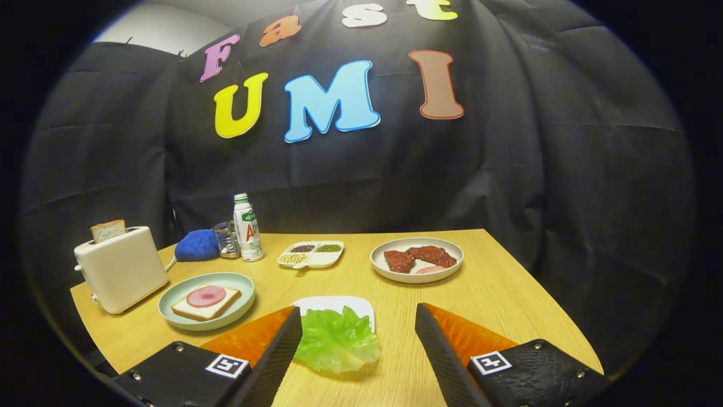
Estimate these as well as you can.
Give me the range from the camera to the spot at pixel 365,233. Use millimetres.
The depth is 792 mm.
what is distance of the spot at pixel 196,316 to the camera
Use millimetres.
It's 259 mm away.
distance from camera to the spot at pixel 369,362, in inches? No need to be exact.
The camera is 8 in from the spot at pixel 369,362.
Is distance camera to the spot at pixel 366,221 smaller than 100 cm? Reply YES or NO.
YES
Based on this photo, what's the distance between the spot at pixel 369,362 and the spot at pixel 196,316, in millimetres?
Looks like 280 mm.
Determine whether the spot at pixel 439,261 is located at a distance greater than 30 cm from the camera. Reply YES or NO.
YES
